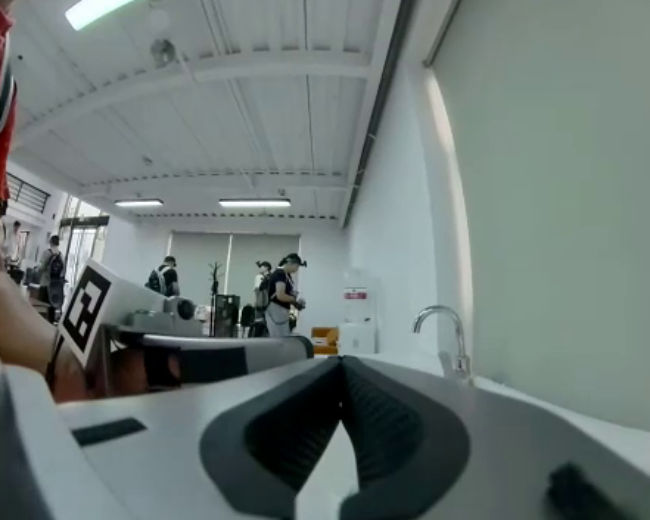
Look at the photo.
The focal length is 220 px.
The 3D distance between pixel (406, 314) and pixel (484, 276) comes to 530 mm.
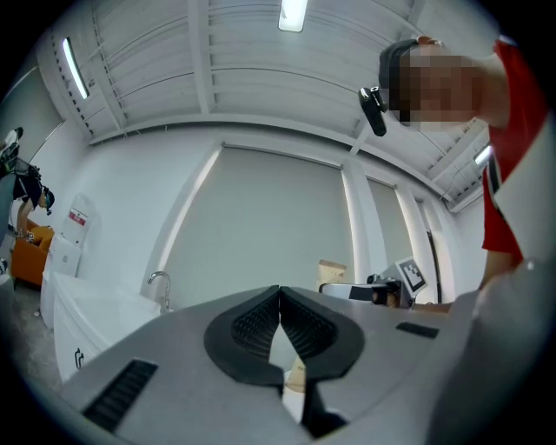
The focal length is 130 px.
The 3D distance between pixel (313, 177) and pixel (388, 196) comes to 1208 mm.
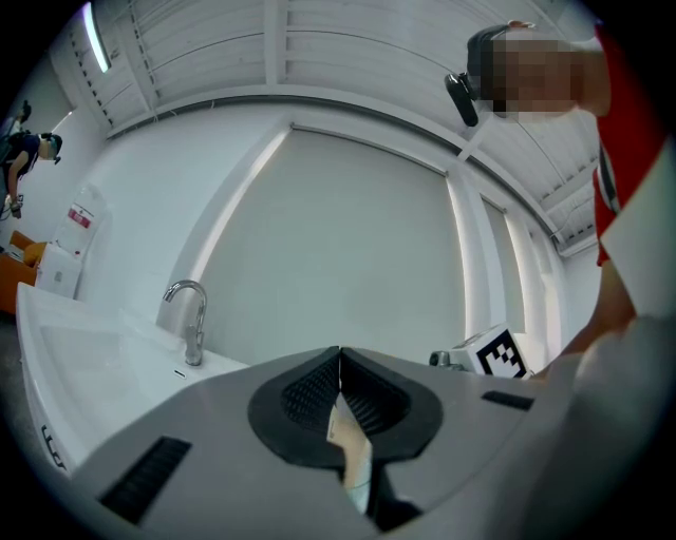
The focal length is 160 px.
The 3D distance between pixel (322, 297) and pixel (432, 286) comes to 647 mm.
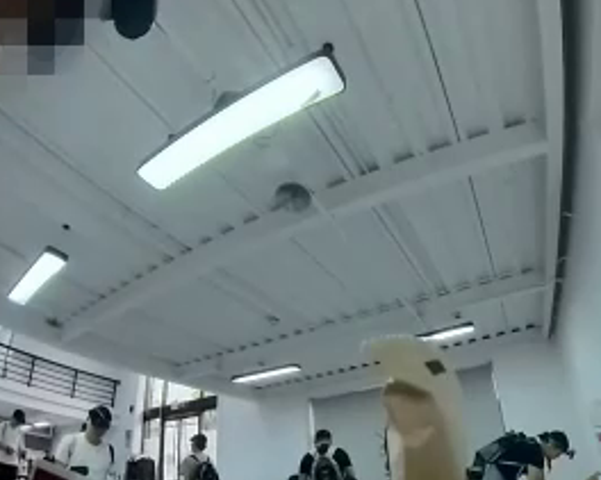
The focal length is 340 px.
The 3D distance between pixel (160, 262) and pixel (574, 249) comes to 3585 mm.
